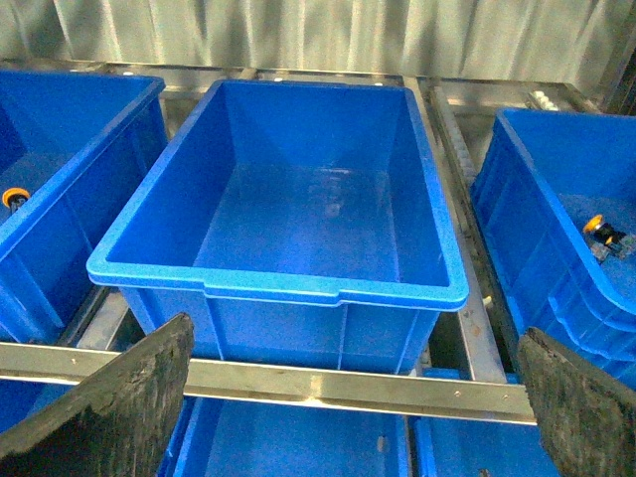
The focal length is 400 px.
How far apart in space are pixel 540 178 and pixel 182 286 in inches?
17.18

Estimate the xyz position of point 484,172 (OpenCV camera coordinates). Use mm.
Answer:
(280, -121, 665)

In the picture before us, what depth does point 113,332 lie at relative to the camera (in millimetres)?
461

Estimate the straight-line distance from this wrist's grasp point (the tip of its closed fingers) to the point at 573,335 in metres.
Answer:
0.396

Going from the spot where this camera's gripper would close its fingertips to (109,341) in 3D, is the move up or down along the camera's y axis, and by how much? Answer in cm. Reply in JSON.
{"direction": "down", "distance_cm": 9.0}

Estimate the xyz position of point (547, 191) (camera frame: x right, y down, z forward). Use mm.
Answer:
(274, -63, 470)

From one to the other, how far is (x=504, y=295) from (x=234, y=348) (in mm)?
352

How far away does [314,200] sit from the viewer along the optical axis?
2.399ft

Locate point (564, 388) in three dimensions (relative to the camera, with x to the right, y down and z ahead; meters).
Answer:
(0.052, 0.030, 0.083)

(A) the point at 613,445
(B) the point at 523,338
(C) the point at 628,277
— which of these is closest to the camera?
(A) the point at 613,445

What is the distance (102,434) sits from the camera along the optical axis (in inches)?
2.64

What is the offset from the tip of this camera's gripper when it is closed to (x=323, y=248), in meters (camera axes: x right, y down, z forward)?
(0.000, -0.014, 0.523)

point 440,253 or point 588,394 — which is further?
point 440,253

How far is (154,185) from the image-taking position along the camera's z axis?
0.453 meters

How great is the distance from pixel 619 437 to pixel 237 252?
575 mm

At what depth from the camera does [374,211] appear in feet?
2.312

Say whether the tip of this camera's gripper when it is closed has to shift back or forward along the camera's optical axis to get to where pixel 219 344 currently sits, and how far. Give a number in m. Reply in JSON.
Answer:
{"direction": "forward", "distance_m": 0.329}

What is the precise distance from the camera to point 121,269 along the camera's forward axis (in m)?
0.347

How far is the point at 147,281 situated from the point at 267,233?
32.1 cm

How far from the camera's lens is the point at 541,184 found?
1.580 ft

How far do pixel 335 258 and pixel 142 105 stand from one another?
15.15 inches

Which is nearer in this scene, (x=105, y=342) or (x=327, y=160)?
(x=105, y=342)

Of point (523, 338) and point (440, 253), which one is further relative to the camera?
point (440, 253)

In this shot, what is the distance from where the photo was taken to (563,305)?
1.363 feet

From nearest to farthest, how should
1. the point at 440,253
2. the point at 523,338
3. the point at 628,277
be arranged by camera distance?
the point at 523,338 → the point at 440,253 → the point at 628,277

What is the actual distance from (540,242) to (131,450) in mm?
495

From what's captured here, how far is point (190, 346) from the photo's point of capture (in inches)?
4.13
